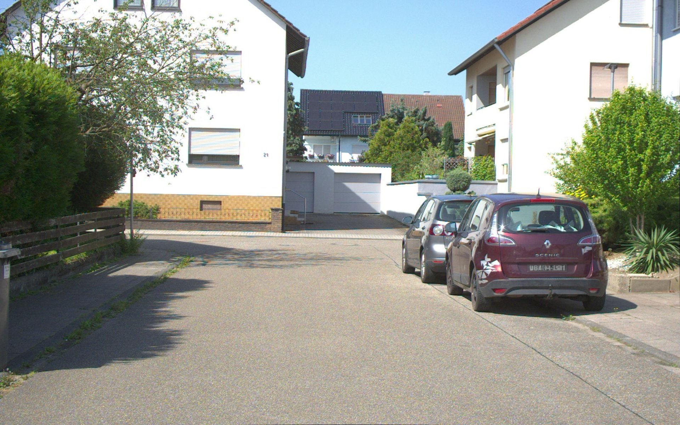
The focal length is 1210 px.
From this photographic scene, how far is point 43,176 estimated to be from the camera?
1703cm

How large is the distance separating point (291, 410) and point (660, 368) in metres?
4.48

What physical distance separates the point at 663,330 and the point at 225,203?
102ft

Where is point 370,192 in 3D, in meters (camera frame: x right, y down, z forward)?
(1.73, -0.84, 63.69)

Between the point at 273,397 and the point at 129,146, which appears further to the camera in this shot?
the point at 129,146

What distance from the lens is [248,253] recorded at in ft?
94.9

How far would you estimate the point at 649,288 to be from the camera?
19.4 meters

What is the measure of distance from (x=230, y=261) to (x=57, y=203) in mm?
8111

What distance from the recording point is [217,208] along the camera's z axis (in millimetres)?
44177

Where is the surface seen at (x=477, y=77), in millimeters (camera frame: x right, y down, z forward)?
(6497, -6043, 56543)

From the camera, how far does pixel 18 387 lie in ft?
31.1

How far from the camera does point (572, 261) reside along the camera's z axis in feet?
52.1

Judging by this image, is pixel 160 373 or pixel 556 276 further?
pixel 556 276

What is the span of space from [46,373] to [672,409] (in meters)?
5.05

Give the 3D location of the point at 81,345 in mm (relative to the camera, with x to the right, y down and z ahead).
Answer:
(-2537, 1355, 12015)

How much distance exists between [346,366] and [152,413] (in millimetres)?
2639

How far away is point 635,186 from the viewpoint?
20.6 meters

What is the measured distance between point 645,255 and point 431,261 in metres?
3.80

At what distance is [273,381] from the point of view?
981 centimetres

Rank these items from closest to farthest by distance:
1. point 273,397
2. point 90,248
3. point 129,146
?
point 273,397, point 90,248, point 129,146

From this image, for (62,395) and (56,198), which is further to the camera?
(56,198)

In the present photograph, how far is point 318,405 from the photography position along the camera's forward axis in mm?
8697

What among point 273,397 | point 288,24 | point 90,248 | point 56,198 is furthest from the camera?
point 288,24
